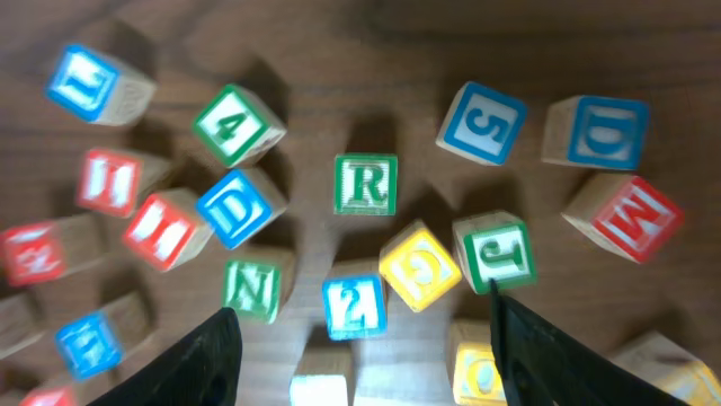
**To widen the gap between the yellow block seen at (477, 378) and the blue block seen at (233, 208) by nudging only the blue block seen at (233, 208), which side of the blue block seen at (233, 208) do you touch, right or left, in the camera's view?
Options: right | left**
right

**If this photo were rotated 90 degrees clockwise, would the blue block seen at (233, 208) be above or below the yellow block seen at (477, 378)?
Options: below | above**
above

